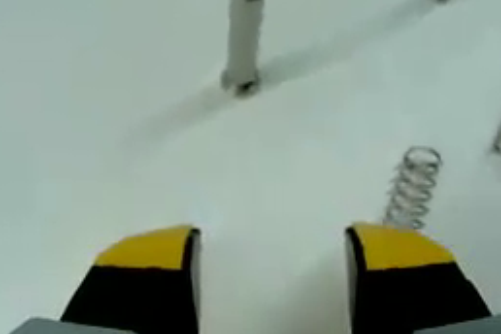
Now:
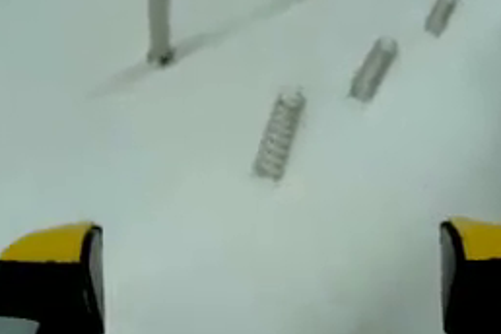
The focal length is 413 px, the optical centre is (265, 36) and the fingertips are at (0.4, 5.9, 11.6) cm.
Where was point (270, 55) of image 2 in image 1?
[388, 86]
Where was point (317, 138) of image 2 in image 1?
[452, 215]
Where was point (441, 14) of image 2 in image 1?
out of view
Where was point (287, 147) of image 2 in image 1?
[421, 221]
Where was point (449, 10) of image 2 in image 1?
out of view
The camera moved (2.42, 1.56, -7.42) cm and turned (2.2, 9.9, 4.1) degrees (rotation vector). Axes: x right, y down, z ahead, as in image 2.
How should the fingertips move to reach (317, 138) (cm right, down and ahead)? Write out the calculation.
In image 1: (452, 215)
Lens distortion: too large to triangulate
Depth by eye ≈ 22.4 cm
Right of the camera ≈ 2.9 cm
Down from the camera ≈ 5.7 cm
Offset = (right, down, depth) − fingertips = (2.9, 5.7, 22.4) − (0.4, 5.9, 11.6) = (2.5, -0.2, 10.8) cm
Is that point where the fingertips would close? no
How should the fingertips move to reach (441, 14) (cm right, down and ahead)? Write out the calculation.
In image 1: out of view, so can't triangulate
Depth by eye ≈ 30.9 cm
Right of the camera ≈ 14.1 cm
Down from the camera ≈ -1.7 cm
Offset = (right, down, depth) − fingertips = (14.1, -1.7, 30.9) − (0.4, 5.9, 11.6) = (13.7, -7.6, 19.3) cm
Is that point where the fingertips would close? no
